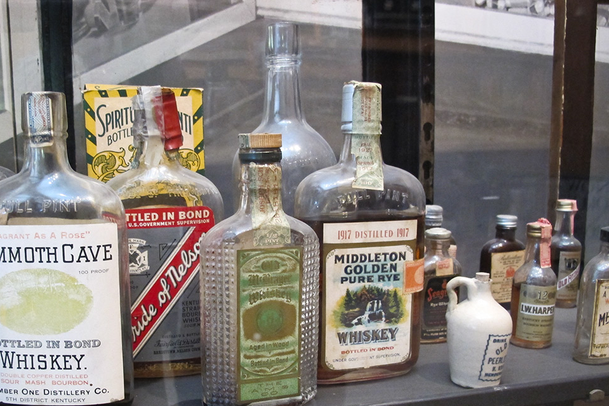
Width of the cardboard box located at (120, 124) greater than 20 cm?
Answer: no
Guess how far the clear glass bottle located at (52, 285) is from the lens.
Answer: about 52.2 cm
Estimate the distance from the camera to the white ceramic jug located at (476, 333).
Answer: about 58.1 cm
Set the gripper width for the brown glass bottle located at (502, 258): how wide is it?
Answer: about 3.5 cm
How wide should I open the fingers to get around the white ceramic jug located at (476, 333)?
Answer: about 4.2 cm
